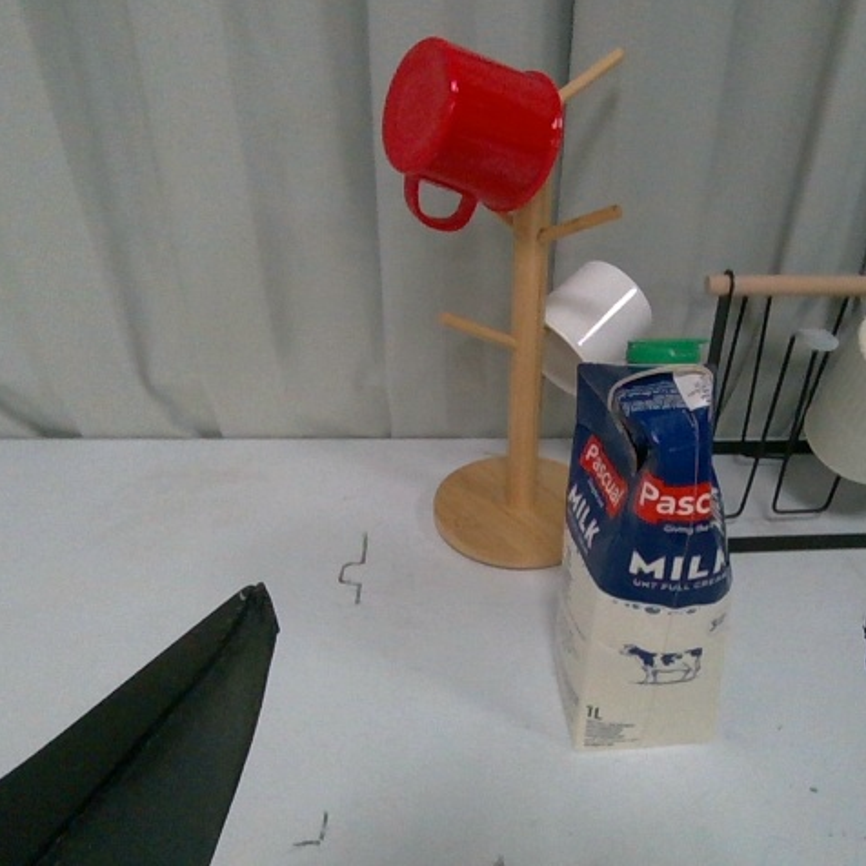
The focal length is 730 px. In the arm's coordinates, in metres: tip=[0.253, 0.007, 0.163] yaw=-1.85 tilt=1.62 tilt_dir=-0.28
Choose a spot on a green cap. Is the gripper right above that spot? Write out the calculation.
Green cap: pixel (646, 352)
Going straight down, the gripper lands: below the picture
Offset right in the picture ≈ 0.057 m
Offset up in the picture ≈ 0.204 m
Picture right, in the arm's axes = (cos(yaw), sin(yaw)) = (cos(-1.85), sin(-1.85)) = (-0.276, -0.961)
Picture up, in the arm's axes = (-sin(yaw), cos(yaw)) = (0.961, -0.276)
Move = offset right × picture right + offset up × picture up = 0.057 × (-0.276, -0.961) + 0.204 × (0.961, -0.276) = (0.180, -0.111) m
Goal = tip + move = (0.253, 0.007) + (0.180, -0.111) = (0.433, -0.104) m
Distance to move = √(0.180² + (-0.111)²) = 0.211 m
Lined up (within 0.02 m)? 0.211 ≥ 0.02, so no
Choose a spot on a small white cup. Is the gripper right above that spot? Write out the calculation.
Small white cup: pixel (597, 310)
Going straight down, the gripper lands: below the picture
Offset right in the picture ≈ 0.062 m
Offset up in the picture ≈ 0.371 m
Picture right, in the arm's axes = (cos(yaw), sin(yaw)) = (cos(-1.85), sin(-1.85)) = (-0.276, -0.961)
Picture up, in the arm's axes = (-sin(yaw), cos(yaw)) = (0.961, -0.276)
Move = offset right × picture right + offset up × picture up = 0.062 × (-0.276, -0.961) + 0.371 × (0.961, -0.276) = (0.339, -0.162) m
Goal = tip + move = (0.253, 0.007) + (0.339, -0.162) = (0.592, -0.155) m
Distance to move = √(0.339² + (-0.162)²) = 0.376 m
Lined up (within 0.02 m)? 0.376 ≥ 0.02, so no
